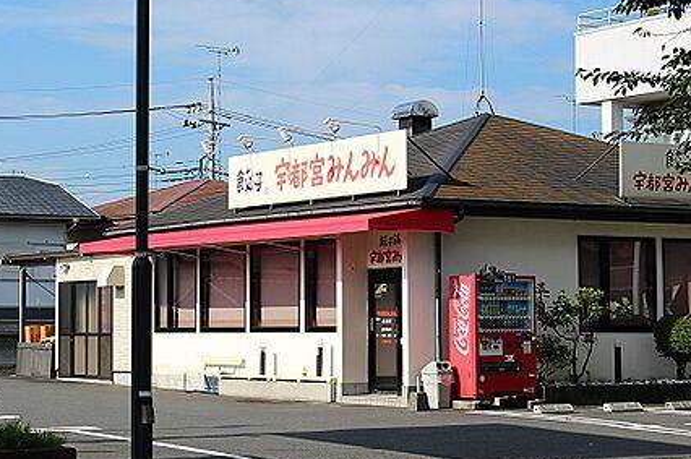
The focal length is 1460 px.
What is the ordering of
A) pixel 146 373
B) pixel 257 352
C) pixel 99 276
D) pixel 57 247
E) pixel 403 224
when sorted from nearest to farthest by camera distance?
pixel 146 373 < pixel 403 224 < pixel 257 352 < pixel 99 276 < pixel 57 247

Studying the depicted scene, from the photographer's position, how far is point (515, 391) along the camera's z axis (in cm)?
2532

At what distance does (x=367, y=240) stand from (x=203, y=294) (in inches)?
208

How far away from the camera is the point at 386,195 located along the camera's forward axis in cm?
2631

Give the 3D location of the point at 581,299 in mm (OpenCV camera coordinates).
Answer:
(4254, 1258, 26374)

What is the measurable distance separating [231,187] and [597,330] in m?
8.23

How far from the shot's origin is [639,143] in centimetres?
2847

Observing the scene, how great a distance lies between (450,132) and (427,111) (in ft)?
4.61

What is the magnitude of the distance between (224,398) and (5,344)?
1691 cm

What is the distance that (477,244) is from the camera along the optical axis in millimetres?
26589

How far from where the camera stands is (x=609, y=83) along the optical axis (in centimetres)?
1569

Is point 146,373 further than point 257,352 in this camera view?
No

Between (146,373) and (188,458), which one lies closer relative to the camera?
(146,373)

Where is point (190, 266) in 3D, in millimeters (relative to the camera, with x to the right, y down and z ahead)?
(-3358, 809, 31581)

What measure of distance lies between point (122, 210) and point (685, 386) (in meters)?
34.7

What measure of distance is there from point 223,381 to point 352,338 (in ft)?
12.6

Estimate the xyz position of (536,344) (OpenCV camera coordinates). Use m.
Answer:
(3.34, 2.02, 25.61)

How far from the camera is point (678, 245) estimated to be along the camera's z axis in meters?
29.0

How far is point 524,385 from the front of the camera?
83.4 feet

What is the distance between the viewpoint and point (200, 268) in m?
31.1

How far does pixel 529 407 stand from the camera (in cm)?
2519

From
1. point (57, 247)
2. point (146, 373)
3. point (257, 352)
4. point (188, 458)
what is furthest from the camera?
point (57, 247)

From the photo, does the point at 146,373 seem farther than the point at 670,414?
No
